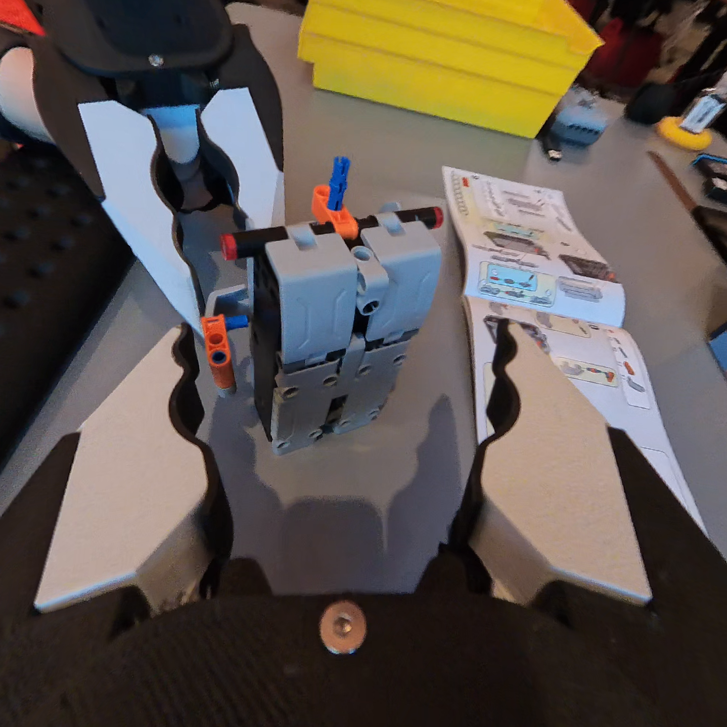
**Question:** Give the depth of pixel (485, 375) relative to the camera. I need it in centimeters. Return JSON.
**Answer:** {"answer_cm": 24.4}

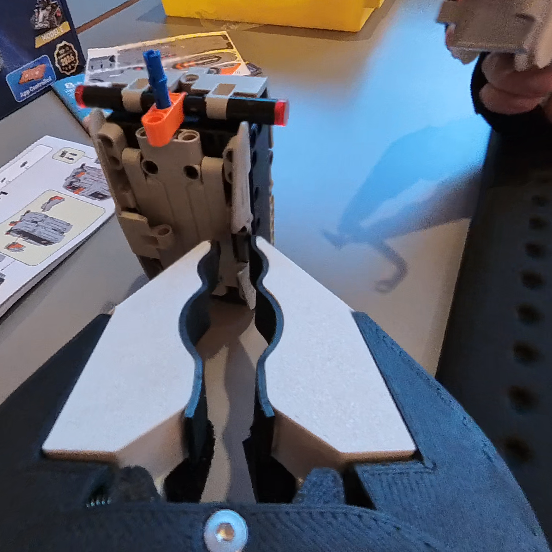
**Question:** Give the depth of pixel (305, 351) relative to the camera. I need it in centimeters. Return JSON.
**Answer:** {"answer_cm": 8.5}

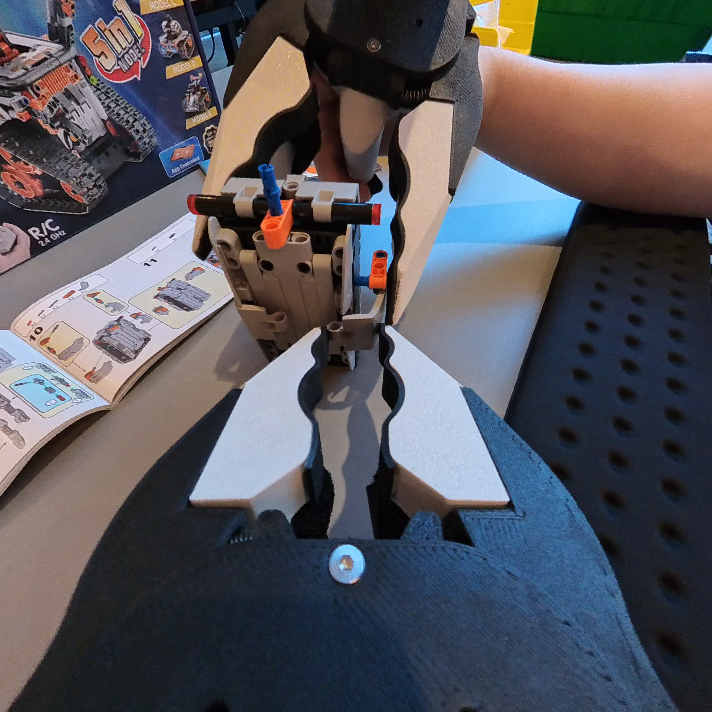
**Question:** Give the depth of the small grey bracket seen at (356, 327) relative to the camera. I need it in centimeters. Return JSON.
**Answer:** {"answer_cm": 14.0}

